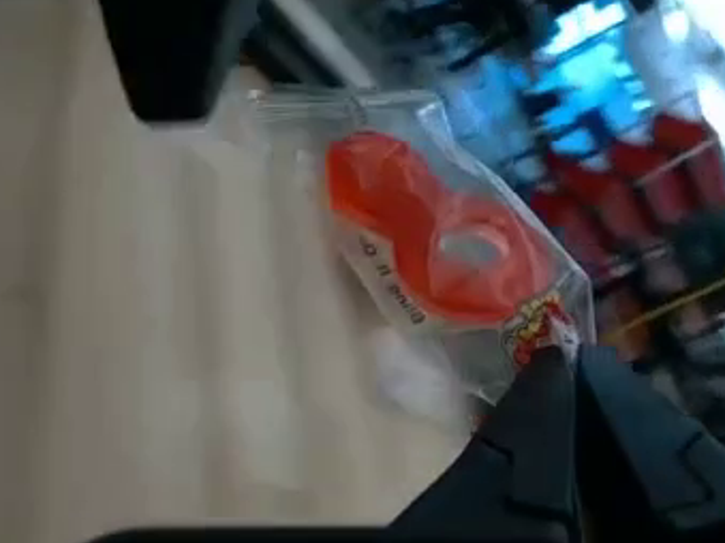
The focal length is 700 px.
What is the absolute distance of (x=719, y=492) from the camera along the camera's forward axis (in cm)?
5.8

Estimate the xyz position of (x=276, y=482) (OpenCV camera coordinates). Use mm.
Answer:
(-36, 93, 321)

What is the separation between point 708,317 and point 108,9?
3219 mm

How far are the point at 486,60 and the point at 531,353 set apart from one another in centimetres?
470.8

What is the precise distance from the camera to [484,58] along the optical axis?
14.841ft

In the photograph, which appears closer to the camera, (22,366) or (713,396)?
(22,366)

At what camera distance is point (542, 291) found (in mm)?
111

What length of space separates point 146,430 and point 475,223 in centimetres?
19.2

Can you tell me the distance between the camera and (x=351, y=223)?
0.406ft

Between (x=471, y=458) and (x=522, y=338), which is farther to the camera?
(x=522, y=338)

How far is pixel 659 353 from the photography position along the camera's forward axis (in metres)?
3.030

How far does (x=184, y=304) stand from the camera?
32.4cm

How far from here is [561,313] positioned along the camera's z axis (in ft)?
0.356

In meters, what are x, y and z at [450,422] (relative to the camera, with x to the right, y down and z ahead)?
(0.067, 0.113, 0.522)

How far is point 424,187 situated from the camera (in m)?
0.124

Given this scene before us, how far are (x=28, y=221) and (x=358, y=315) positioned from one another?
0.774ft

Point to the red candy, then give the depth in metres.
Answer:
(435,236), 0.119 metres

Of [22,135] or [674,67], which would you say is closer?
[22,135]
